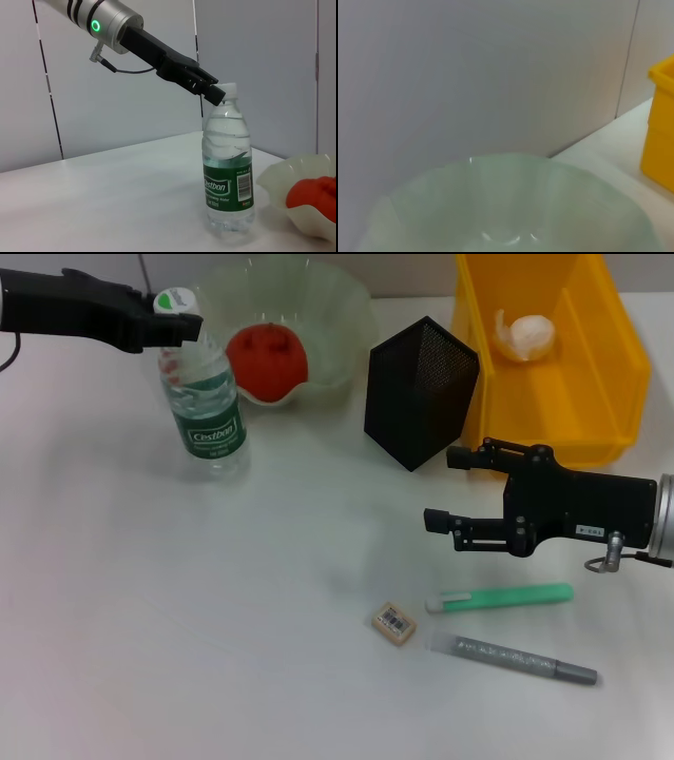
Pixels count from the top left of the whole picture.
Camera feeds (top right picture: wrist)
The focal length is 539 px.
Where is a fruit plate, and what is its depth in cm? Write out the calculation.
Position in the image: (432, 220)
Edges: (367, 231), (653, 231)
Size in pixels = 653 - 367 = 286 px
Real size ≈ 20.2 cm
Depth = focal length * real size / size in pixels = 539 * 20.2 / 286 = 38.1 cm
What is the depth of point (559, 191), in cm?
44.4
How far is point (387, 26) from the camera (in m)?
0.333
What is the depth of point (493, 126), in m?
0.453
